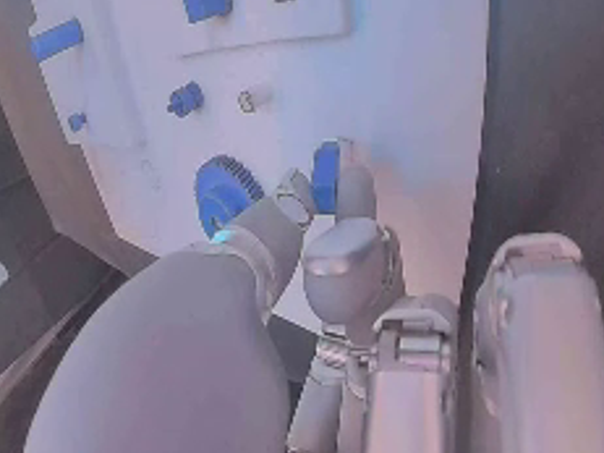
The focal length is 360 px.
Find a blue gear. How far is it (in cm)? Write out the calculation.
Location: (226, 189)
Endpoints: (198, 208), (247, 168)
Apparent size = sqrt((247 - 198)**2 + (208 - 168)**2) = 63 px
True size ~ 4.2 cm
Depth = focal length * true size / apparent size = 360 * 4.2 / 63 = 24.0 cm
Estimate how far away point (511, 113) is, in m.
0.110
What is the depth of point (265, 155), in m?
0.201
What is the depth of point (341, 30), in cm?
12.5
